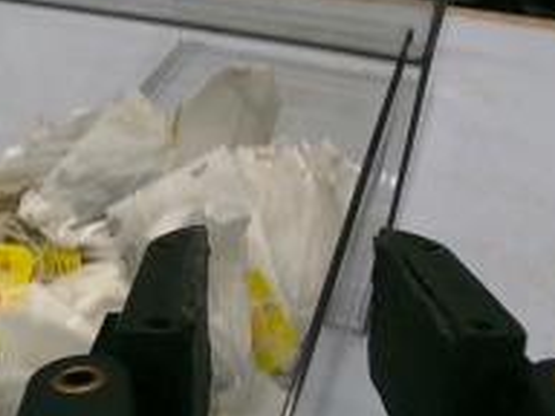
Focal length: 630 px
What's the distance to the tea bags at (56, 218) from the camera position (centimeters)? Use a full sentence.
The depth of the tea bags at (56, 218) is 18.3cm.
In three-dimensional space, how far apart are the spot at (85, 128) and the tea bags at (56, 218) (centimeters)? Use a full sentence.
The distance separating the spot at (85, 128) and the tea bags at (56, 218) is roughly 4.6cm.
The spot at (290, 177) is how far from the camera (centimeters)? Use a full sentence.
Along the camera's viewing axis, the spot at (290, 177) is 17.4cm out.
